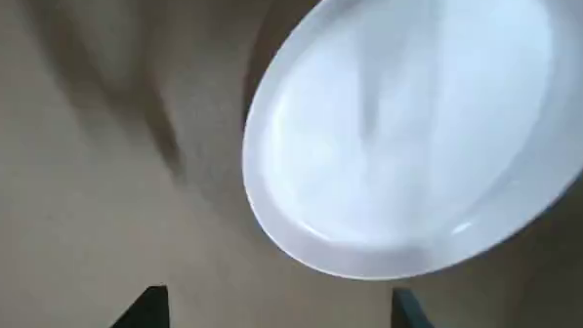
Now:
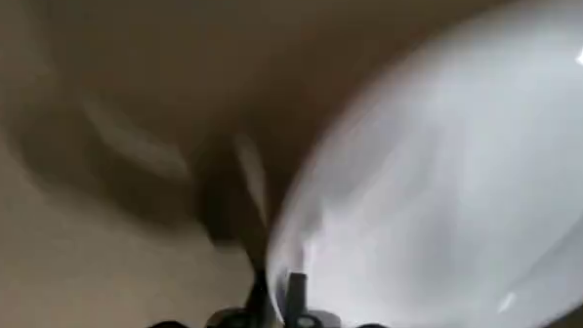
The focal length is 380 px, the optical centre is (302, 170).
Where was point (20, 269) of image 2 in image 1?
[79, 179]
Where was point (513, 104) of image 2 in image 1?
[456, 71]
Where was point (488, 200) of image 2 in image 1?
[442, 151]
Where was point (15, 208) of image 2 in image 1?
[82, 128]
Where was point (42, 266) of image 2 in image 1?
[95, 178]
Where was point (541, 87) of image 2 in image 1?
[478, 59]
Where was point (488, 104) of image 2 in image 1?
[437, 70]
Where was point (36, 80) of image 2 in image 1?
[110, 31]
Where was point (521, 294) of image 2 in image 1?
[474, 240]
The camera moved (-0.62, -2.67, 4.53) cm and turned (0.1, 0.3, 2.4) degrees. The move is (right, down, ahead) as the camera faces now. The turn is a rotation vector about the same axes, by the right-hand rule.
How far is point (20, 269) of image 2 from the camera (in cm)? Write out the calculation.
Same point in image 1: (79, 179)
Lens distortion: small
Corrected for the turn = (79, 179) rotated by (-0.1, -0.3, -2.4) degrees = (77, 189)
Parallax in y = 189 - 269 = -80 px
Pixels from centre = 189 - 170 = 19 px
Depth = (focal length × move down - pixels from centre × move ahead) / parallax = (380 × (-2.67) - 19 × 4.53) / (-80) = (-1014.6 - 86.07) / (-80) = -1100.67 / (-80) = 13.8 cm
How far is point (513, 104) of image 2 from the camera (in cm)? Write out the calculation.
Same point in image 1: (456, 71)
Lens distortion: small
Corrected for the turn = (456, 71) rotated by (-0.1, -0.3, -2.4) degrees = (449, 66)
Parallax in x = 449 - 513 = -64 px
Pixels from centre = 449 - 302 = 147 px
Depth = (focal length × move right - pixels from centre × move ahead) / parallax = (380 × (-0.62) - 147 × 4.53) / (-64) = (-235.6 - 665.91) / (-64) = -901.51 / (-64) = 14.1 cm
